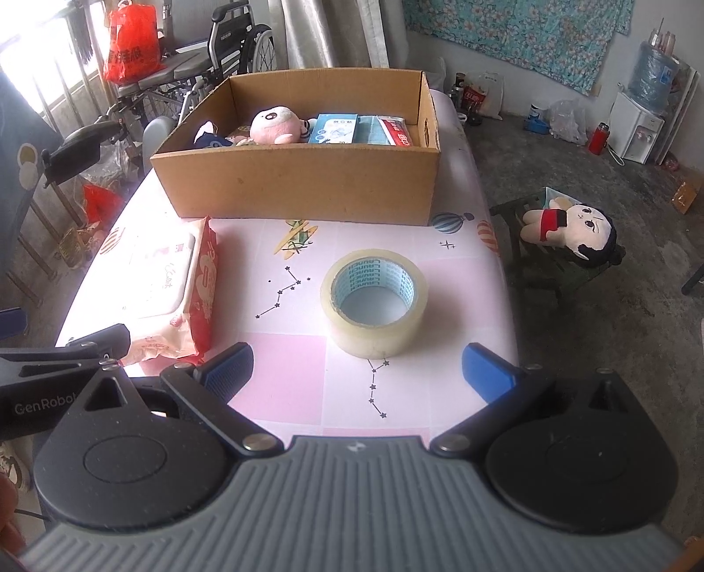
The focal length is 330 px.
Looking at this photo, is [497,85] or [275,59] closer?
[275,59]

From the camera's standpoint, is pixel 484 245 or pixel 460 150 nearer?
pixel 484 245

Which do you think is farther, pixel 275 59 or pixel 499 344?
pixel 275 59

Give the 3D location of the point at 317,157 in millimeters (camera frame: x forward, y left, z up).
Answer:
(349, 42, 125)

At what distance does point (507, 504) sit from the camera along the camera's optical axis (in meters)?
0.039

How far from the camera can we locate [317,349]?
325 millimetres

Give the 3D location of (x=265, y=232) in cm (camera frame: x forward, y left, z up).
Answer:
(42.3, 12.0, 4.9)

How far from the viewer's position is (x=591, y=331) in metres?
0.814

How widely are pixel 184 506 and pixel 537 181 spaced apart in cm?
150.5

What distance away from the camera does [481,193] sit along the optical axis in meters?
0.486

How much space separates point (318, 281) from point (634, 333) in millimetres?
1072

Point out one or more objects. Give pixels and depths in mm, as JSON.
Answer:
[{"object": "pale blue core", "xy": [374, 303], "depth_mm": 356}, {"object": "small dark stool", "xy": [536, 263], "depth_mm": 624}, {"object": "red scarf", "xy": [548, 226], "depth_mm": 601}, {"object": "pink round plush toy", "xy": [275, 125], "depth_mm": 474}, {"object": "dark blue packet", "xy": [209, 138], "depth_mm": 458}, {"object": "open brown cardboard box", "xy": [304, 180], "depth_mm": 378}]

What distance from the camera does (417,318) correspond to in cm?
28.9

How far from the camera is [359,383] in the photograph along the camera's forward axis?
0.302 m

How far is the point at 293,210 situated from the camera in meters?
0.420

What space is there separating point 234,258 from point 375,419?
0.258m

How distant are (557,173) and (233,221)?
56.59 inches

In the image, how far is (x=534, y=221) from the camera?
0.652 meters
